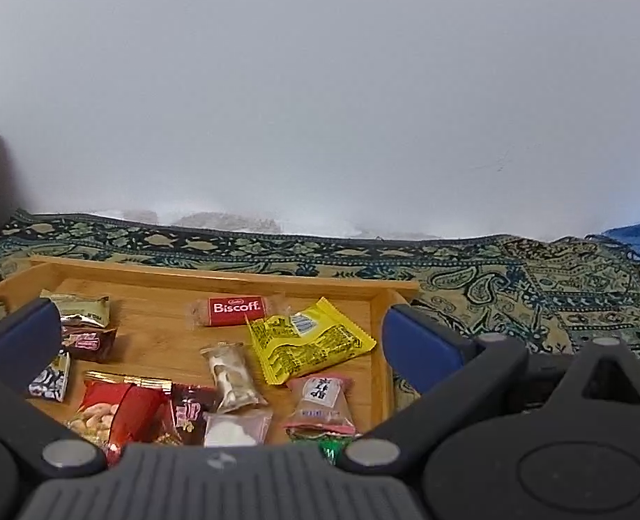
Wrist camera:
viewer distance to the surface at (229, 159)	62.3 centimetres
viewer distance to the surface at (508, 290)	50.2 centimetres
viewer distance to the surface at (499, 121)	58.5 centimetres
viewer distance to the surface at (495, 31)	53.1 centimetres
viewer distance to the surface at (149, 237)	57.6 centimetres
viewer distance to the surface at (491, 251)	58.1 centimetres
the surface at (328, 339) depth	39.1 centimetres
